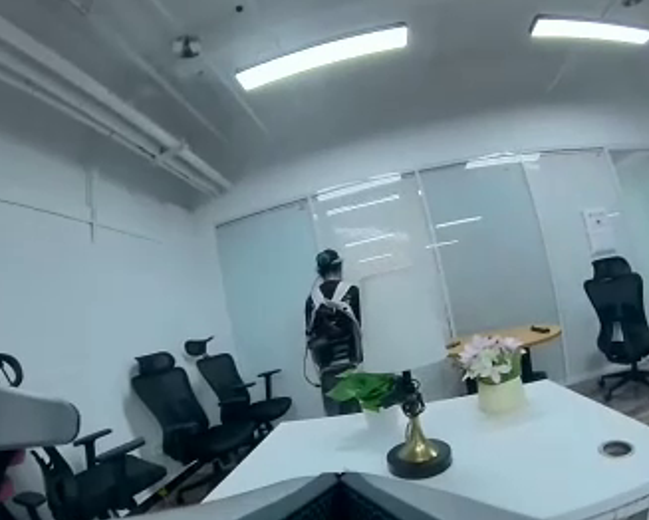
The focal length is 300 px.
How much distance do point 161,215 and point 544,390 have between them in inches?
119.07

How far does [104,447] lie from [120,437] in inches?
5.34

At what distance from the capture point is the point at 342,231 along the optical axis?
2.846m

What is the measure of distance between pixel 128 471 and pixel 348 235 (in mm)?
2421

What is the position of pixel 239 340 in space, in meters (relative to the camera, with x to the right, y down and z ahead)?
(-0.873, 0.785, 2.905)

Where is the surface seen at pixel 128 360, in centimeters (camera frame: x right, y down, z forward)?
(-140.6, 64.2, 185.2)

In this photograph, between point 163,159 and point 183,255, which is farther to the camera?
point 183,255

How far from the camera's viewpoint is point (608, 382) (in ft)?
5.937

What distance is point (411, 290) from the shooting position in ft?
1.586

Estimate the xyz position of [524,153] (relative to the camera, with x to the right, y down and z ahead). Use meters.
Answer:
(1.873, -1.104, 2.558)

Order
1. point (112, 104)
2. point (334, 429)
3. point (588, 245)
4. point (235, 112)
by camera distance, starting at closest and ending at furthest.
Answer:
1. point (334, 429)
2. point (112, 104)
3. point (588, 245)
4. point (235, 112)

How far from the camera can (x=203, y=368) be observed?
2.279 m

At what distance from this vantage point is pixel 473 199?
8.535 feet

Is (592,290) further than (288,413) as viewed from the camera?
No

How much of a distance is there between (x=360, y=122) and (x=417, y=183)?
864mm

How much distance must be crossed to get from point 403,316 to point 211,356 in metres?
2.450

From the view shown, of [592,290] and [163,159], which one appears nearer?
[592,290]

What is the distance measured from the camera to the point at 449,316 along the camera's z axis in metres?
2.453

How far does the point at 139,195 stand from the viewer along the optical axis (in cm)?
248.0

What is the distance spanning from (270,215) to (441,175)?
168.0cm

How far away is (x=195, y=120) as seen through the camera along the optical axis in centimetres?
312.7

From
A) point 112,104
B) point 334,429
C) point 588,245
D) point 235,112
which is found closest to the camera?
point 334,429

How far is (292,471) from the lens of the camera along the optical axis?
0.520 metres
